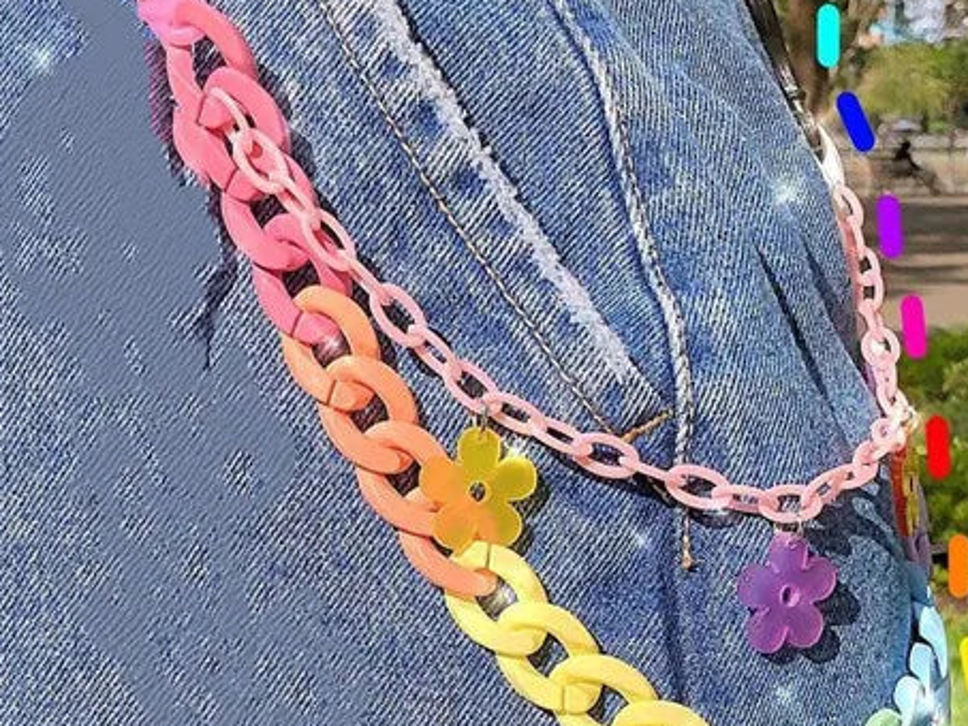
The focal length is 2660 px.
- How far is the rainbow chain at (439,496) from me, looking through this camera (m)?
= 0.561
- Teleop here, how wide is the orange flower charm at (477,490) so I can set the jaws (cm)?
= 2.6
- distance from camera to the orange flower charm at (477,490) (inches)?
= 22.2
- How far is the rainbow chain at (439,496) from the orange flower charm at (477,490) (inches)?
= 0.3
